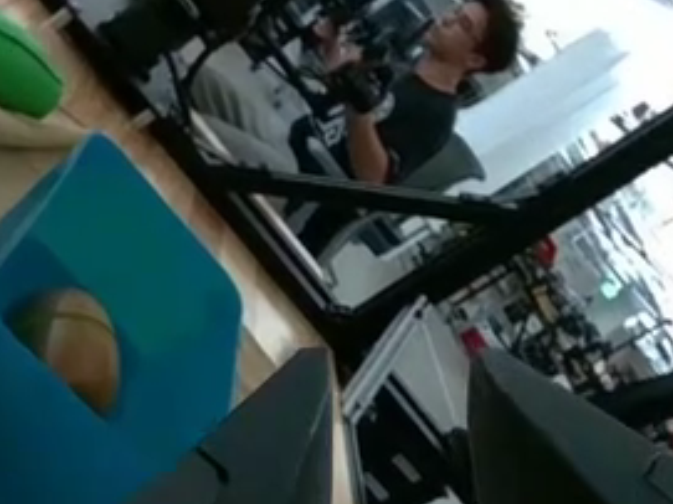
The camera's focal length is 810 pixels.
Measured in 3D, the distance from the point at <222, 435> to the point at <175, 28> is six hundred seventy-five millimetres.
The point at <23, 224> and the point at <199, 274> sit about one hundred forty-five millimetres from each other.
In this image, the depth of the point at <329, 346> is roughly eight hundred forty-three millimetres.
The point at <23, 224> has a depth from the camera of three hundred seventeen millimetres.
